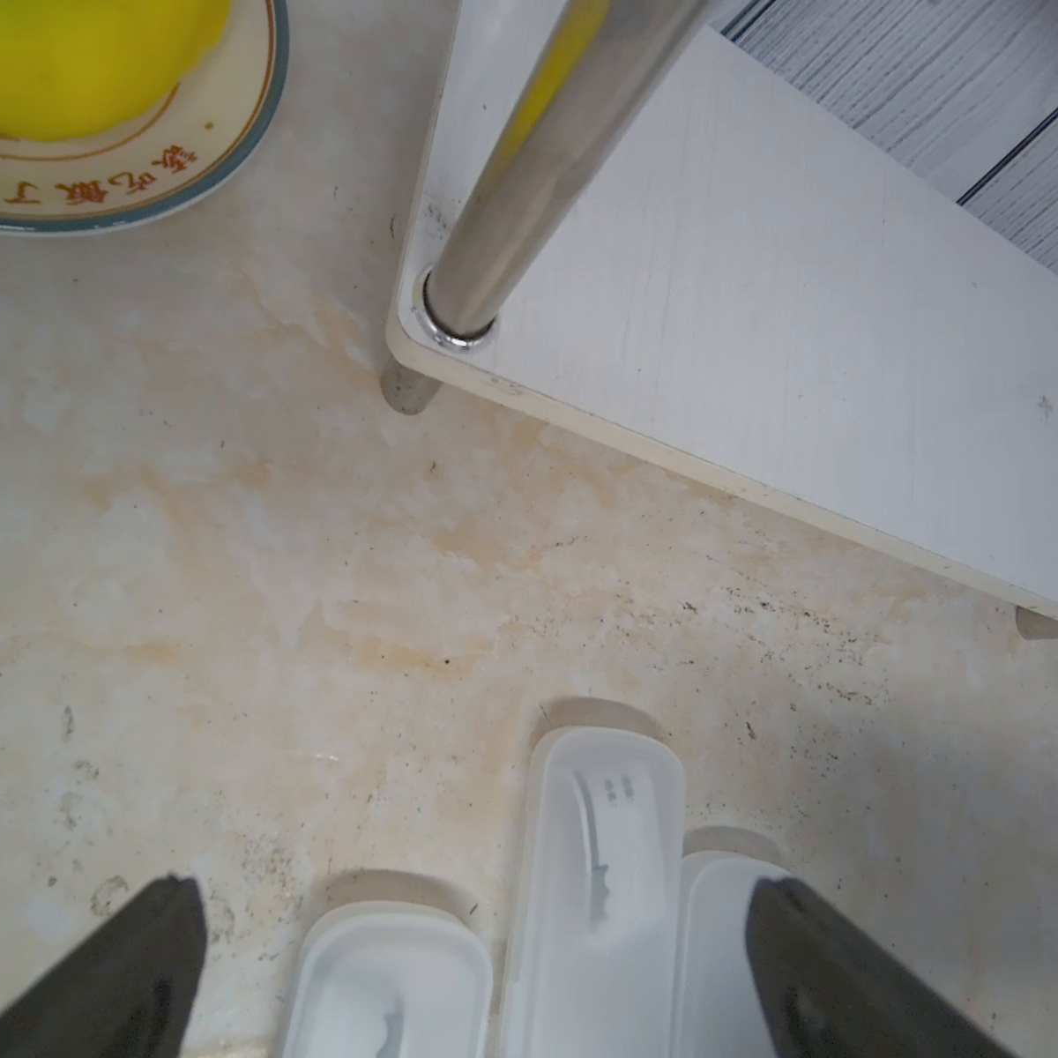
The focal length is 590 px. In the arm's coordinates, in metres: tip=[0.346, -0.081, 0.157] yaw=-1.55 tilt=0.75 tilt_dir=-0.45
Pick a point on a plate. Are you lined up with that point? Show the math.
Plate: pixel (122, 178)
Spot straight below the gripper: (310, 772)
Error right in the picture ≈ -0.080 m
Error up in the picture ≈ 0.203 m
Picture right, in the arm's axes = (cos(yaw), sin(yaw)) = (cos(-1.55), sin(-1.55)) = (0.021, -1.000)
Picture up, in the arm's axes = (-sin(yaw), cos(yaw)) = (1.000, 0.021)
Move = error right · picture right + error up · picture up = -0.080 · (0.021, -1.000) + 0.203 · (1.000, 0.021) = (0.201, 0.084) m
Target = tip + move = (0.346, -0.081) + (0.201, 0.084) = (0.547, 0.003) m
Distance to move = √(0.201² + 0.084²) = 0.218 m
Lined up (within 0.02 m)? 0.218 ≥ 0.02, so no
